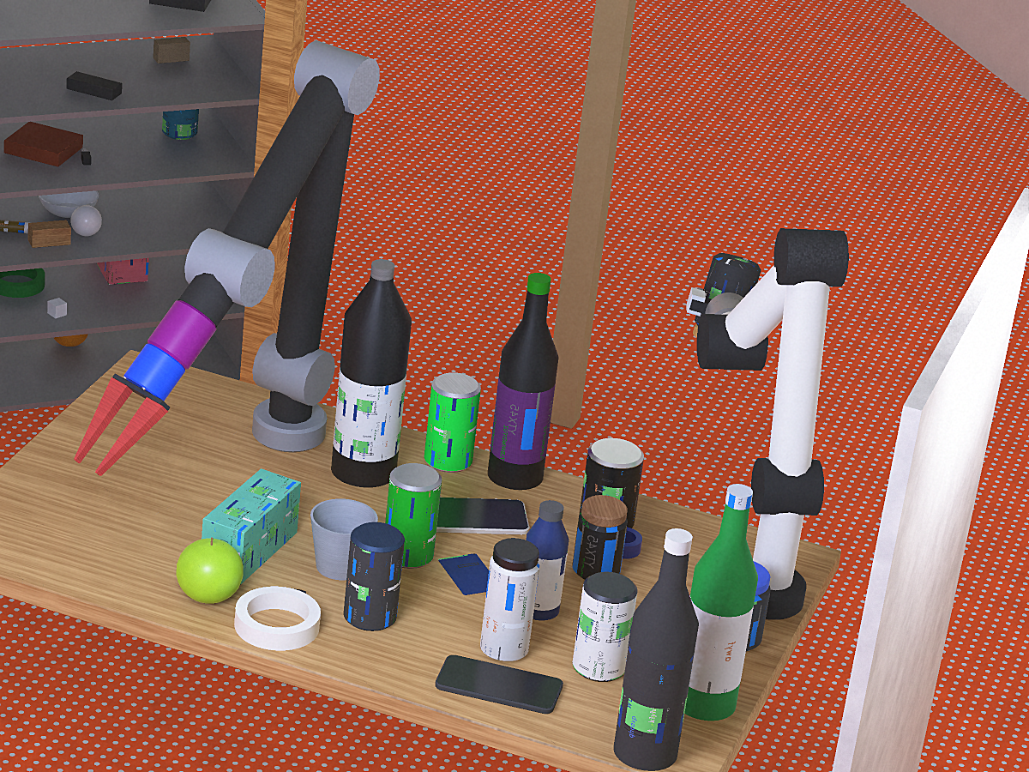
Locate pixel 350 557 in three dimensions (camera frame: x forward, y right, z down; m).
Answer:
(3.623, -0.200, 0.209)

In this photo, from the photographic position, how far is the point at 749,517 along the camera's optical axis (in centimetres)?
543.8

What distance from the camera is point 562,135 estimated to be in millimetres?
6829

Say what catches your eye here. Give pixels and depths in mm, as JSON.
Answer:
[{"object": "phone", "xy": [499, 684], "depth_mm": 3571}, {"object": "can", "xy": [374, 576], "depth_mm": 3611}]

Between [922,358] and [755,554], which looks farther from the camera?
[922,358]

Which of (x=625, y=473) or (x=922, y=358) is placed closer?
(x=625, y=473)

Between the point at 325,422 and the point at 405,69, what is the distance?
3.140m

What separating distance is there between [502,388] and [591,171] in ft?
5.013

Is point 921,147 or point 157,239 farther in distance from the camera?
point 921,147

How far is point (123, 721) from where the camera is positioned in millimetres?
4695

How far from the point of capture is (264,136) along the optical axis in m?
5.217

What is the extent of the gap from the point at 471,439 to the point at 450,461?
0.041 meters

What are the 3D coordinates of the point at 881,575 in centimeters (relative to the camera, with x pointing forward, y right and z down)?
(321.7, 39.7, 20.5)

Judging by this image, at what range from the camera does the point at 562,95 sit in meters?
7.025

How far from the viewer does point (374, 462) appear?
393.1 centimetres

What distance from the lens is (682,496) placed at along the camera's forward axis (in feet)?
17.979

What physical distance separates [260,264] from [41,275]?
79.55 inches

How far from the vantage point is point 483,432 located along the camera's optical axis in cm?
560.5
